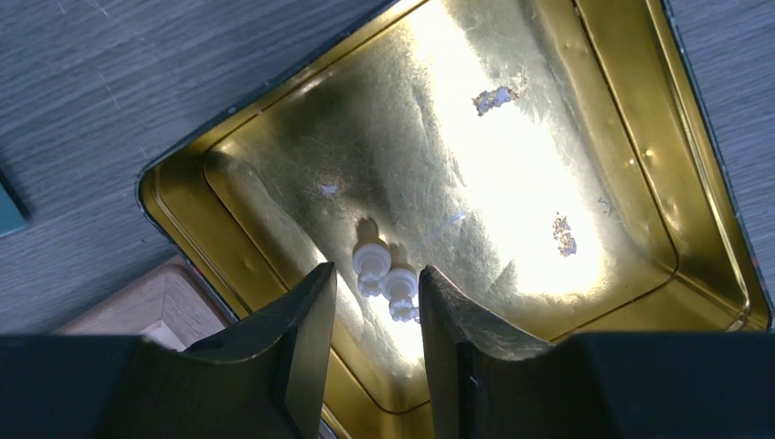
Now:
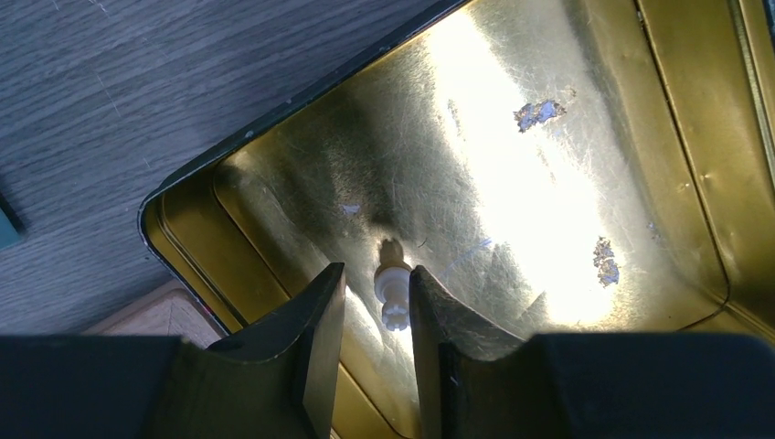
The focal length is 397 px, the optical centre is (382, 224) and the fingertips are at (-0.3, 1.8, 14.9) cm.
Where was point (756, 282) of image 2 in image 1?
[701, 252]
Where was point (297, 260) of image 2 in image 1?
[281, 238]
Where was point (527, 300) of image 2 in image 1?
[495, 273]
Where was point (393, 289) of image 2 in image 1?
[369, 261]
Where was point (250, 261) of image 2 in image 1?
[239, 239]
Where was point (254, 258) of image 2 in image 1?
[242, 237]
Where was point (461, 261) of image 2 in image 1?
[431, 236]
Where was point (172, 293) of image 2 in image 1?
[166, 268]
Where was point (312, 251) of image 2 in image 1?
[295, 230]
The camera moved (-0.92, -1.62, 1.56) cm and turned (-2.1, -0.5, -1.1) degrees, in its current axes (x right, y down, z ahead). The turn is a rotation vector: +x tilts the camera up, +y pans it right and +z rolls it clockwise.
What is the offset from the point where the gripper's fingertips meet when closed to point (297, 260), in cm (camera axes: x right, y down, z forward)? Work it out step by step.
Same point in image 1: (281, 238)
Lens distortion: small
Corrected for the turn = (281, 238) rotated by (2.1, 0.5, 1.1) degrees = (285, 222)
Shift in y = 222 - 260 = -38 px
Pixels from centre = 222 - 224 = -2 px
Depth = (focal length × move down - pixels from centre × move ahead) / shift = (397 × (-1.62) - (-2) × 1.56) / (-38) = (-643.14 - (-3.12)) / (-38) = -640.02 / (-38) = 16.8 cm
Right of the camera = (x - centre x) × depth / focal length = (297 - 382) × 16.8 / 397 = -3.6 cm
Down from the camera = (y - centre y) × depth / focal length = (260 - 224) × 16.8 / 397 = 1.5 cm
Offset = (right, down, depth) - fingertips = (-3.6, 1.5, 16.8) - (-0.3, 1.8, 14.9) = (-3.3, -0.3, 1.9) cm
If I closed now, would that point be between the fingertips? maybe
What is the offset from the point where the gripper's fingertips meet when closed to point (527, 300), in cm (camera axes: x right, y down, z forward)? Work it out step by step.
Same point in image 1: (495, 273)
Lens distortion: small
Corrected for the turn = (495, 273) rotated by (2.1, 0.5, 1.1) degrees = (497, 261)
Shift in y = 261 - 300 = -39 px
Pixels from centre = 261 - 224 = 37 px
Depth = (focal length × move down - pixels from centre × move ahead) / shift = (397 × (-1.62) - 37 × 1.56) / (-39) = (-643.14 - 57.72) / (-39) = -700.86 / (-39) = 18.0 cm
Right of the camera = (x - centre x) × depth / focal length = (527 - 382) × 18.0 / 397 = 6.6 cm
Down from the camera = (y - centre y) × depth / focal length = (300 - 224) × 18.0 / 397 = 3.4 cm
Offset = (right, down, depth) - fingertips = (6.6, 3.4, 18.0) - (-0.3, 1.8, 14.9) = (6.9, 1.6, 3.1) cm
If I closed now, would that point be between the fingertips? no
